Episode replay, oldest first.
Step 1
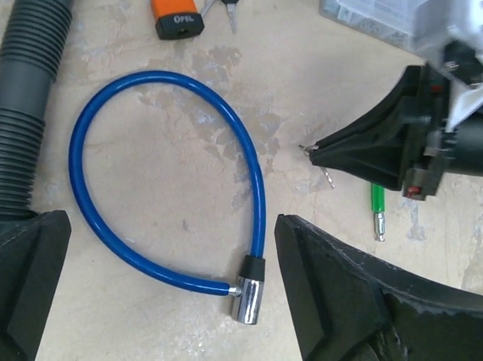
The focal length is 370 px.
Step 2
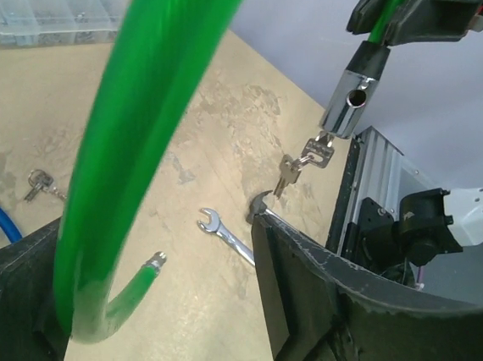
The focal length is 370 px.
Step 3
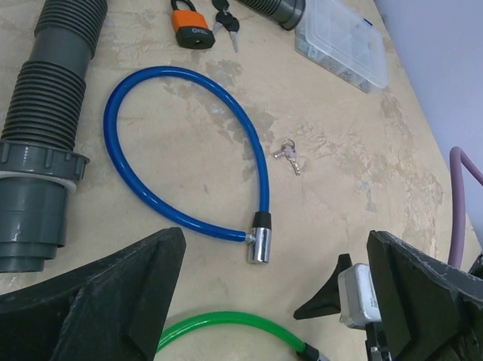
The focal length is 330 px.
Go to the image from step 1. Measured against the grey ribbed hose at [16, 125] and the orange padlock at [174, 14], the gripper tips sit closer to the grey ribbed hose.
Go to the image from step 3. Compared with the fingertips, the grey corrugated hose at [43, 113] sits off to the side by 18.9 cm left.
